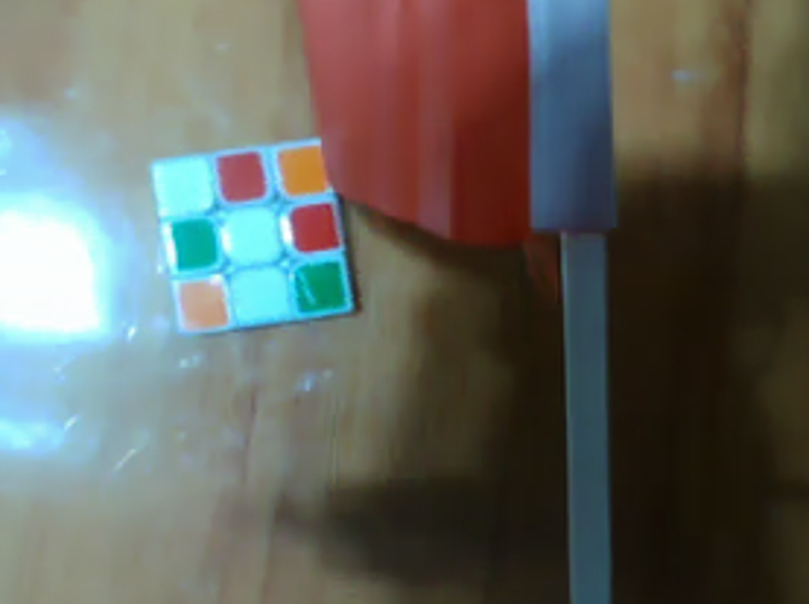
Before the grasp: does the small multicoloured cube at (258, 266) fit within a 3 cm grip aperture? -> no
